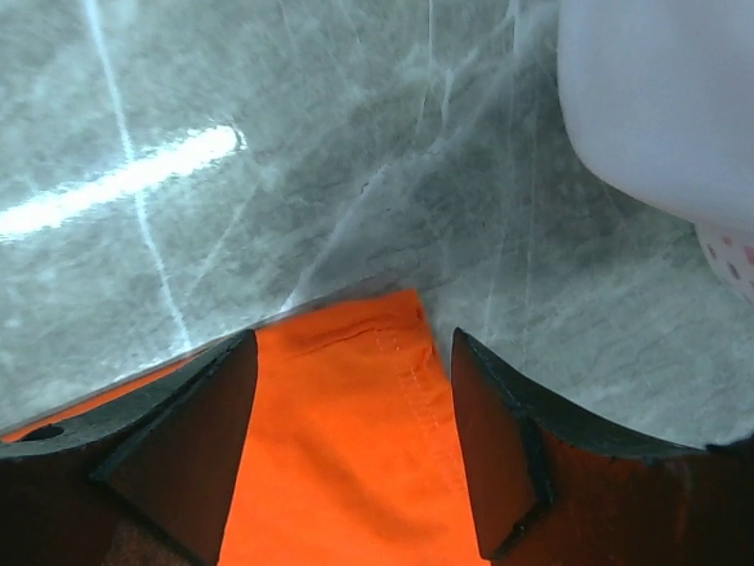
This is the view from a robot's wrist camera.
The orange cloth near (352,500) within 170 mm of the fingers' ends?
Yes
